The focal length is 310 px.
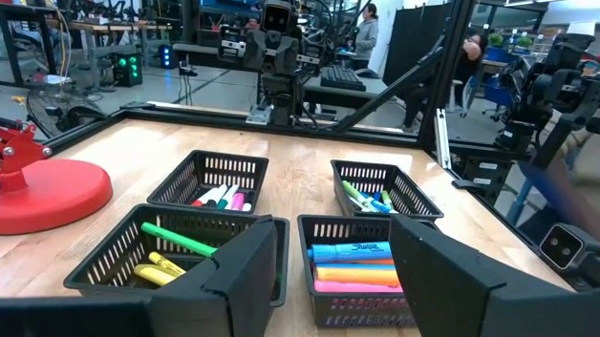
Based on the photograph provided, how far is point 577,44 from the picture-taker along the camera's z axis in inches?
24.17

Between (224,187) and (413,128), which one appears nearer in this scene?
(224,187)

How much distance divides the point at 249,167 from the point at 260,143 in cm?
21.2

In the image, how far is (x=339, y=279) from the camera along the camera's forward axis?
0.937 feet

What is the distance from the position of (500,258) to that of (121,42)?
4407 mm

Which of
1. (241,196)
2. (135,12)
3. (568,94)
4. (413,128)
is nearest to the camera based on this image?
(241,196)

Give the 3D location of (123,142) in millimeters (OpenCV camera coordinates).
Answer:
(-331, -48, 580)

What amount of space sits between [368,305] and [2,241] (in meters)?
0.364

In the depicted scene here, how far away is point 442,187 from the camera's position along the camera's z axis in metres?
0.560

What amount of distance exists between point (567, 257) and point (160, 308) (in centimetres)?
46.5

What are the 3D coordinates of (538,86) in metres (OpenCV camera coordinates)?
(0.494, -0.170, 0.633)

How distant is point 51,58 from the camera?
11.088 ft

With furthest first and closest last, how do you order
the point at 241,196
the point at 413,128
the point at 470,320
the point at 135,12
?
the point at 135,12 > the point at 413,128 > the point at 241,196 > the point at 470,320

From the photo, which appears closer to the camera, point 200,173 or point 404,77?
point 200,173

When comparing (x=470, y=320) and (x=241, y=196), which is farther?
(x=241, y=196)

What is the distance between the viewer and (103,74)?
136.78 inches

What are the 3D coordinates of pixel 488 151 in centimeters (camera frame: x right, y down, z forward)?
(45.3, -4.1, 73.5)

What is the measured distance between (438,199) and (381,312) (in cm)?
30.9

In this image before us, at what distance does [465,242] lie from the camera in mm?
404

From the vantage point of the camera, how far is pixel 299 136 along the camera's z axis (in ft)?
2.405

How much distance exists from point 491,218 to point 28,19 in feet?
14.668

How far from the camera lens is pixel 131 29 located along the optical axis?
3.525 meters

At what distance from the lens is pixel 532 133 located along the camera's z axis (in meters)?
0.719
